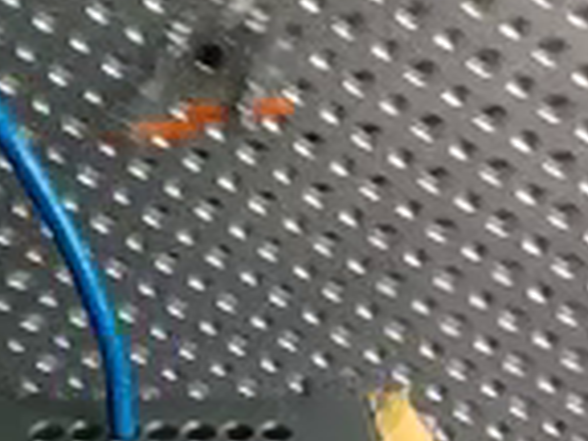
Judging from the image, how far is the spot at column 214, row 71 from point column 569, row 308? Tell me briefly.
Around 15.4 centimetres, point to point.
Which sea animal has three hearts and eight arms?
An octopus
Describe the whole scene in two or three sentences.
A grey surface covered in rows of small shiny marks fills most of the view, with an orange streak and a small dark spot near the top. A blue cable-like strand curves down the left side towards a dark strip with a row of dark round shapes. A pale yellow object pokes in at the bottom, and the picture is rather blurry.
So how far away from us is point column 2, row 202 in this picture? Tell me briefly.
Maybe 45.2 centimetres.
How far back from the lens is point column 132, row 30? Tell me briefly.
Looks like 41.7 centimetres.
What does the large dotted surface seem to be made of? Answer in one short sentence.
It seems to be made of grey metal with a raised or punched pattern.
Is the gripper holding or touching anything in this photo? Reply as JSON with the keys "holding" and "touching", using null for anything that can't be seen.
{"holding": null, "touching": null}
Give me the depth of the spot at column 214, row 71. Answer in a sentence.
It's 42.2 centimetres away.
